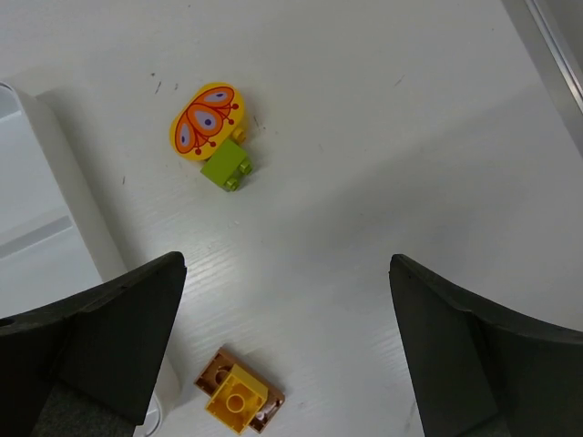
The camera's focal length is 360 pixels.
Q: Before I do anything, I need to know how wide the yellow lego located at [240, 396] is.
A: 1.3in
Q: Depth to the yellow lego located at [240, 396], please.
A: 9.9in
